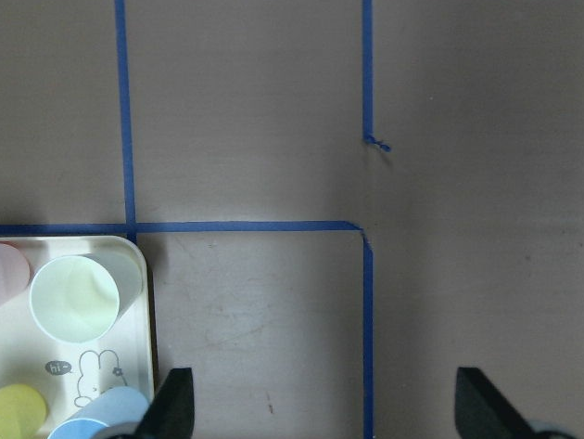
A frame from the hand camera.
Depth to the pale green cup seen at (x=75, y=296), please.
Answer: 44.1 cm.
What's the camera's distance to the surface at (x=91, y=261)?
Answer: 36.2 cm.
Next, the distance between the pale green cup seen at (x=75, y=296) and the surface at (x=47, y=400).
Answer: 12.1 cm.
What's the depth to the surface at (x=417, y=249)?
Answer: 43.1 cm.
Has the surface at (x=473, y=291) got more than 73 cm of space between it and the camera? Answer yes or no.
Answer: No.
